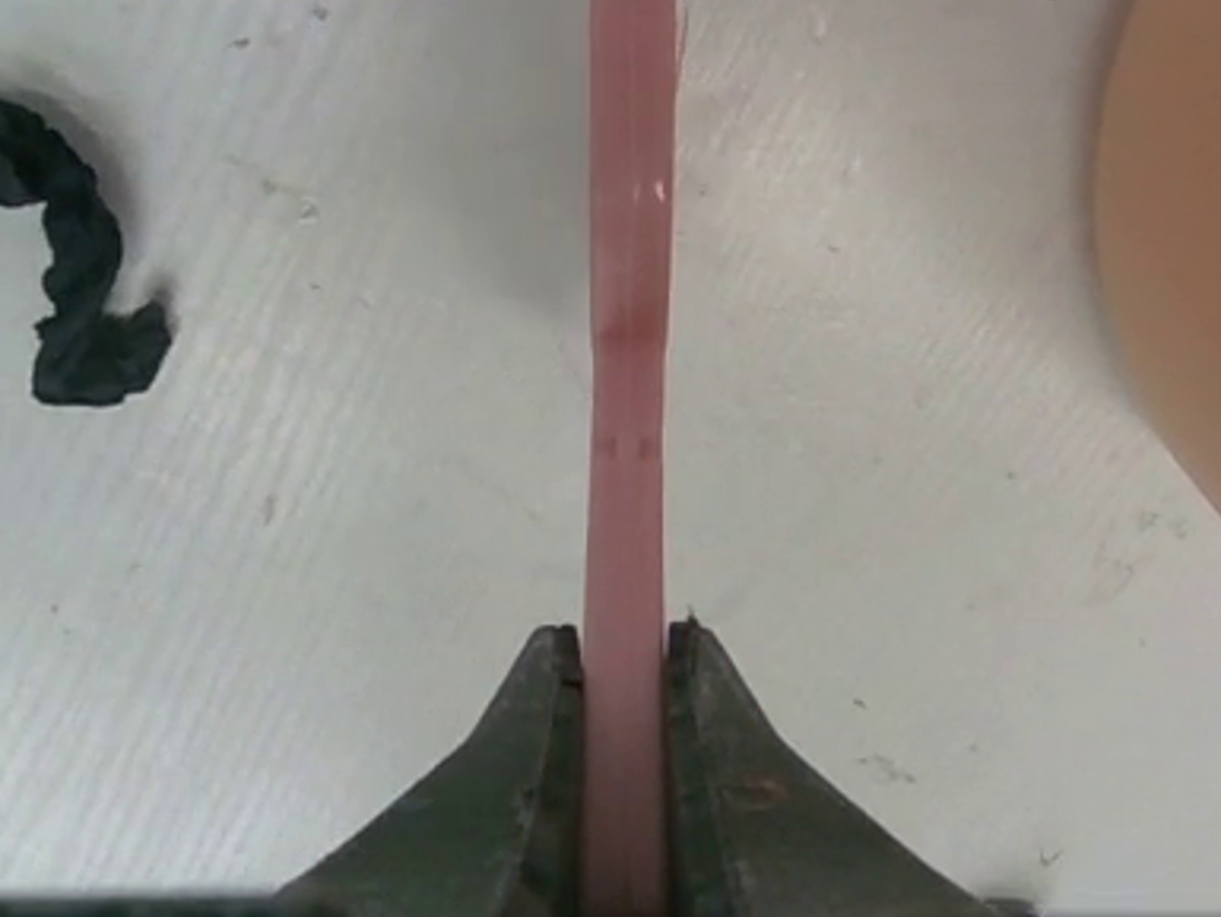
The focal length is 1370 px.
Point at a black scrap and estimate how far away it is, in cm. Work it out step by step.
Pixel: (99, 347)
Edge pixels: (9, 102), (117, 400)
Apparent size = sqrt((117 - 9)^2 + (400 - 102)^2) = 317 px
Actual size ≈ 6.1 cm
Distance = focal length * actual size / apparent size = 1370 * 6.1 / 317 = 26.4 cm
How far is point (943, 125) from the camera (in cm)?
29.0
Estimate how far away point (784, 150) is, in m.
0.288
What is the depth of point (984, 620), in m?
0.346
